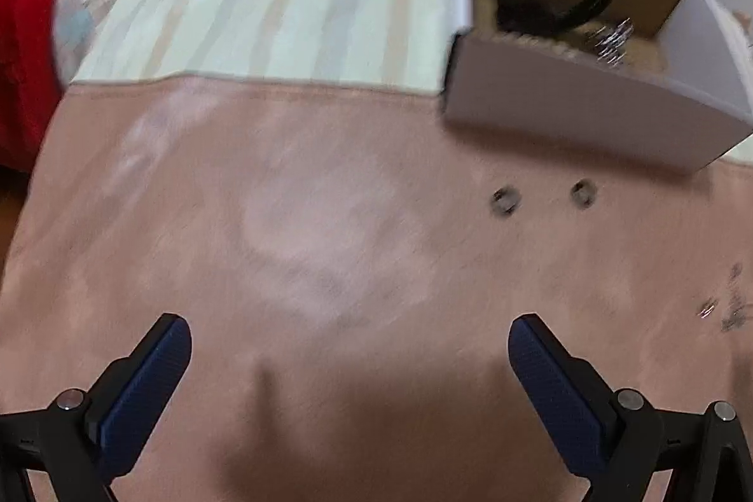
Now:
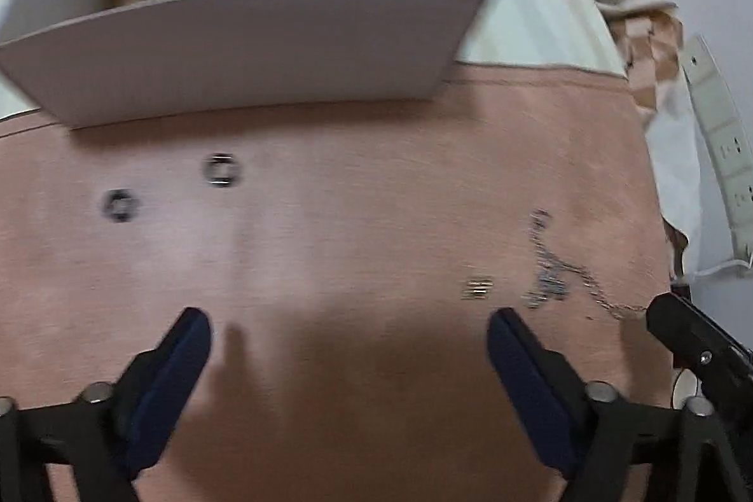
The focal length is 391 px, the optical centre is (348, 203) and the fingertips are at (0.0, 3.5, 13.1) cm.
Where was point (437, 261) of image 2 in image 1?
[688, 288]
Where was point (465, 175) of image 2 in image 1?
[704, 232]
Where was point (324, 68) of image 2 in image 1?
[661, 142]
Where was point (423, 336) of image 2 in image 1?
[675, 337]
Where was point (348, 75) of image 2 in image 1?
[667, 150]
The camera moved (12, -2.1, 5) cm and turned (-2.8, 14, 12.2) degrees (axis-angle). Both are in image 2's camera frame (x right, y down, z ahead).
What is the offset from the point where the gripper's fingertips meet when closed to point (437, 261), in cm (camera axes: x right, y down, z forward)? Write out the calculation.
Match in image 1: (688, 288)
Lens distortion: too large to triangulate
Estimated depth ≈ 14.7 cm
Right of the camera ≈ 3.5 cm
Down from the camera ≈ 2.3 cm
Offset = (right, down, depth) - fingertips = (3.5, 2.3, 14.7) - (0.0, 3.5, 13.1) = (3.5, -1.2, 1.6) cm
Between the fingers? no
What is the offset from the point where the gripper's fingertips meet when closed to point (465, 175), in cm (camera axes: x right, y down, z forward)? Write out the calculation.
Match in image 1: (704, 232)
Lens distortion: too large to triangulate
Estimated depth ≈ 15.8 cm
Right of the camera ≈ 4.9 cm
Down from the camera ≈ -1.1 cm
Offset = (right, down, depth) - fingertips = (4.9, -1.1, 15.8) - (0.0, 3.5, 13.1) = (4.9, -4.6, 2.7) cm
Between the fingers? no
